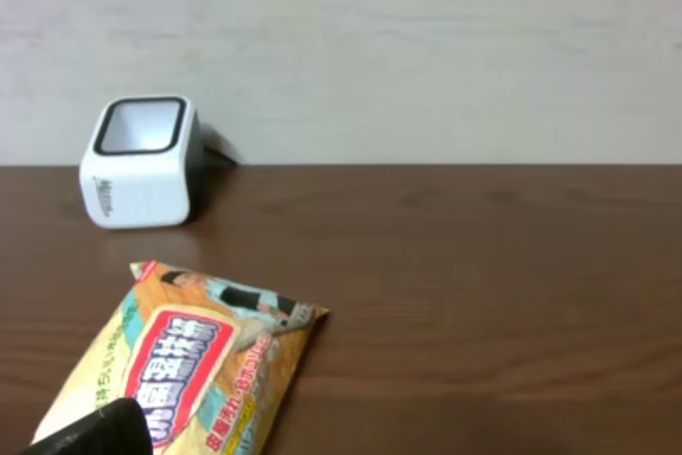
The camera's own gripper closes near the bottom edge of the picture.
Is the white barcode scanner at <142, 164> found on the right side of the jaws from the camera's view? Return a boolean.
False

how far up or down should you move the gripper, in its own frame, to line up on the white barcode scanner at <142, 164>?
Down: 0.056 metres.

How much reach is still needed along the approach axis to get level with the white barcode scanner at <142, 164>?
0.374 metres.

